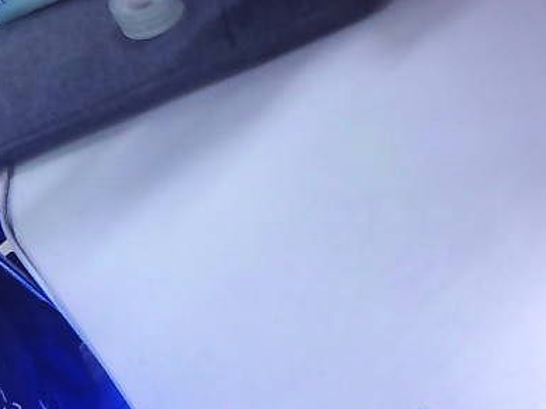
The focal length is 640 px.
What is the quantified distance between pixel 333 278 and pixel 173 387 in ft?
0.30

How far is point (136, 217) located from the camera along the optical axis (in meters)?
0.37

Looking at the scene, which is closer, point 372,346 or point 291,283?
point 372,346

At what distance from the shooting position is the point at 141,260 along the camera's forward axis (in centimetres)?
35.6

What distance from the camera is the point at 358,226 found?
321mm

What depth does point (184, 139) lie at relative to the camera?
1.289ft

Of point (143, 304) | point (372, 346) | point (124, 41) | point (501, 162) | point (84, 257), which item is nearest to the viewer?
point (372, 346)

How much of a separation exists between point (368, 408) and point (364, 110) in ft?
0.53

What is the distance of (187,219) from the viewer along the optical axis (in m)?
0.36

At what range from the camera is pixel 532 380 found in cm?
26.1

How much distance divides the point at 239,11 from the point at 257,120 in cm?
7.9

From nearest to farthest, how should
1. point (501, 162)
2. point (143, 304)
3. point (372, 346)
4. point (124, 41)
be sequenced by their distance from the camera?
point (372, 346) → point (501, 162) → point (143, 304) → point (124, 41)

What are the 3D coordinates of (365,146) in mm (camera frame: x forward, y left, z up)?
(345, -49, 31)

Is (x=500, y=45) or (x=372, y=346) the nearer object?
(x=372, y=346)

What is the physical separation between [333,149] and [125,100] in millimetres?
144

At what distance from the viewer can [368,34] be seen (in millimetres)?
387

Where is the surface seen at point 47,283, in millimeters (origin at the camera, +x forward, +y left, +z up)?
(371, 133, -47)

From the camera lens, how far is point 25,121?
1.369 ft

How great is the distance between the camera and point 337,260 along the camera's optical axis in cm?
31.5

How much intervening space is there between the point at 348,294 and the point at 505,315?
0.220 feet

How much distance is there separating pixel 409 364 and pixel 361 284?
0.140 feet

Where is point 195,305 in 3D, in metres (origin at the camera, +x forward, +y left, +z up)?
(0.329, 0.040, -0.052)
